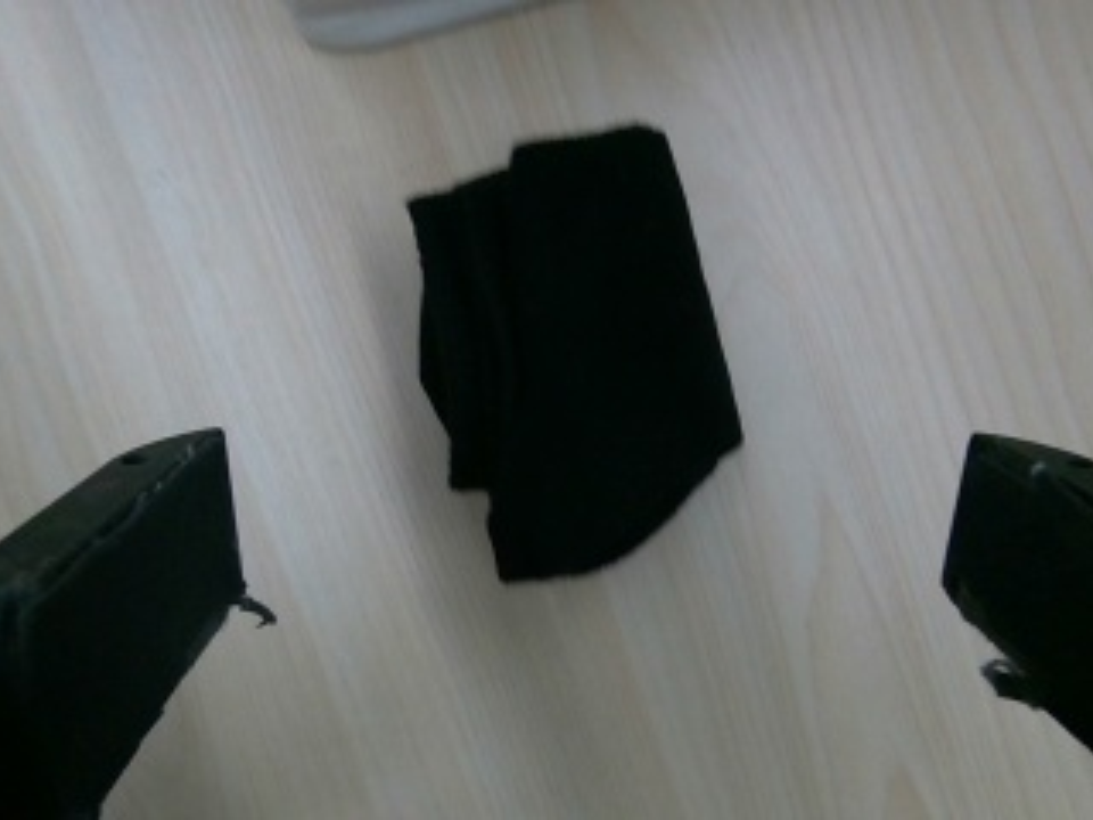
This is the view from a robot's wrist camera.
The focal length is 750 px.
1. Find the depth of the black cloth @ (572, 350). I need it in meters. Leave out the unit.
0.191
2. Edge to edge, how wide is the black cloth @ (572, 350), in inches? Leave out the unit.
3.2
